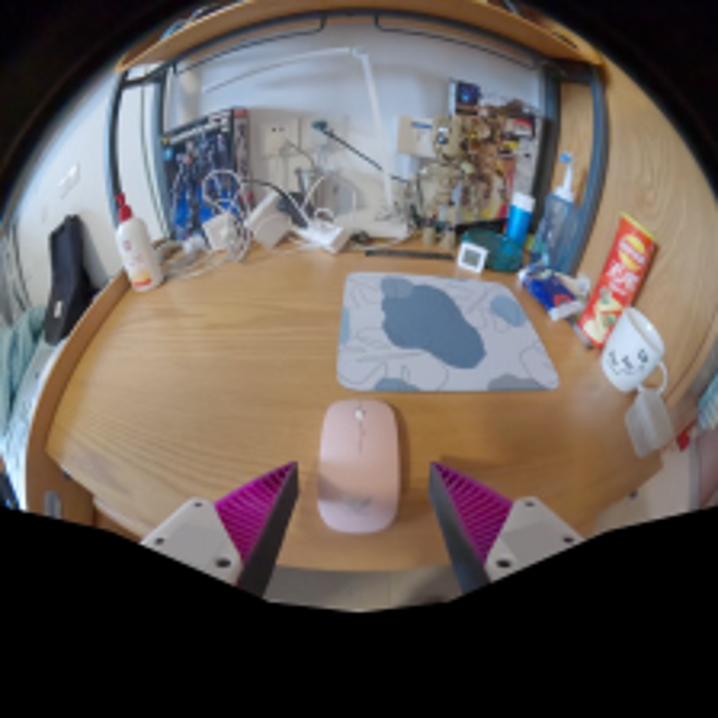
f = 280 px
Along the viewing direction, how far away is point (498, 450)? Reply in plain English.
In this image, the depth of point (498, 450) is roughly 22.3 centimetres.
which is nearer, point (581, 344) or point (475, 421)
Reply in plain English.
Looking at point (581, 344) and point (475, 421), what sits nearer the lens is point (475, 421).
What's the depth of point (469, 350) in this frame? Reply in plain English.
The photo places point (469, 350) at a depth of 30.6 centimetres.
